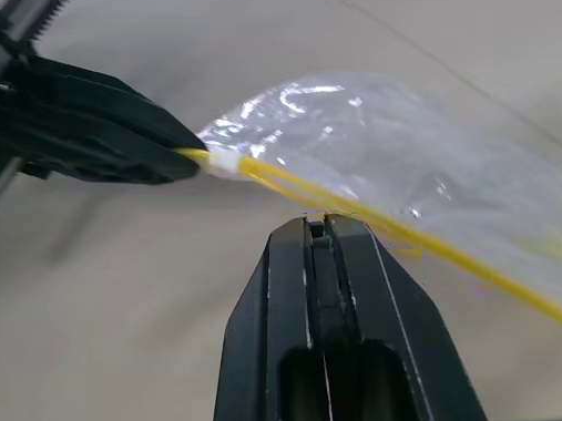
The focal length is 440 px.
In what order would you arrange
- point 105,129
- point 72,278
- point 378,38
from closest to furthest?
point 105,129 → point 72,278 → point 378,38

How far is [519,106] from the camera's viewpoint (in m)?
0.24

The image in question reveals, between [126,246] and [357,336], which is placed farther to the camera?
[126,246]

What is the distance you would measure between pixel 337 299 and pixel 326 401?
0.59 inches

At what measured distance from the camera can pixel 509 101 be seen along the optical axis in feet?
0.79

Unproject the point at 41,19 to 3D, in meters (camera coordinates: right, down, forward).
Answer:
(-0.083, -0.066, 0.148)

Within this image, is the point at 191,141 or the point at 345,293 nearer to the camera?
the point at 345,293

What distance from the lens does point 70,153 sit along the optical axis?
0.476 feet

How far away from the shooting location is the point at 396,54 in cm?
26.6

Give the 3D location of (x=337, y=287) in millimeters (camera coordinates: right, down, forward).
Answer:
(9, 12, 71)

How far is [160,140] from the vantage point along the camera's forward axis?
0.475 ft

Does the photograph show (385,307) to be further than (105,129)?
No

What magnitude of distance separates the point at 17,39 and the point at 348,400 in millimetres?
151

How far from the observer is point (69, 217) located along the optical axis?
21.5cm

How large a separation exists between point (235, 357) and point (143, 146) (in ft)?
0.32

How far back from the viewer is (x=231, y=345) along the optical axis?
6.5 centimetres

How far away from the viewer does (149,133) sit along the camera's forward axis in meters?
0.14

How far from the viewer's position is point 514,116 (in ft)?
0.77

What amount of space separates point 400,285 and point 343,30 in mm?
251

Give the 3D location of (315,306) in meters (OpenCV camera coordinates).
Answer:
(0.005, 0.015, 0.069)

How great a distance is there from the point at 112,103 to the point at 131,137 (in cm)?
1.4

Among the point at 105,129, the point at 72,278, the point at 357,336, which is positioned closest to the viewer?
the point at 357,336
